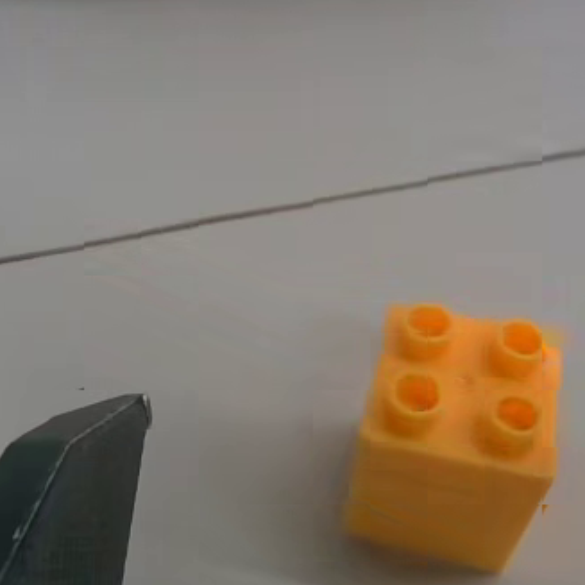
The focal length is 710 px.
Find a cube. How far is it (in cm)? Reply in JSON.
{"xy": [455, 439], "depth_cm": 10.6}
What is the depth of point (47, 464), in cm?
6.9
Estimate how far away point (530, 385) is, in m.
0.11
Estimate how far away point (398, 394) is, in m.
0.11
